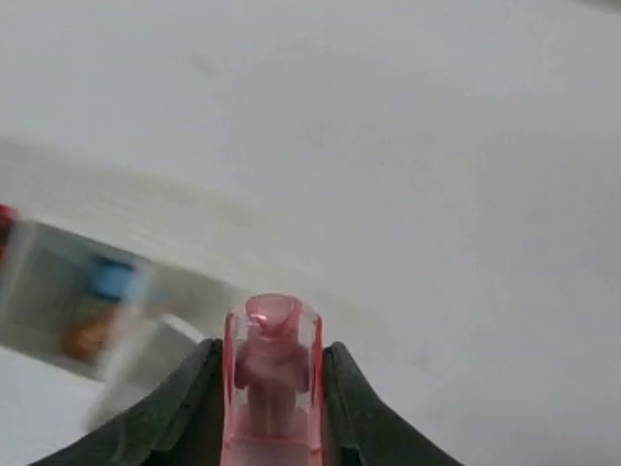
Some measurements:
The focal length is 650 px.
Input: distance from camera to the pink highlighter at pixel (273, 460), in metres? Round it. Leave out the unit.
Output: 0.14
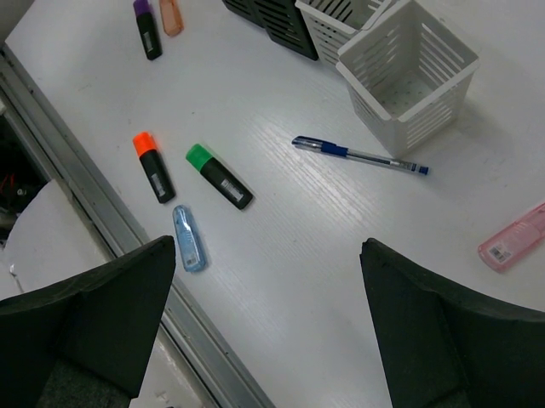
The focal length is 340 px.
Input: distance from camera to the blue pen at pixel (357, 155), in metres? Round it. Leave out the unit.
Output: 0.36
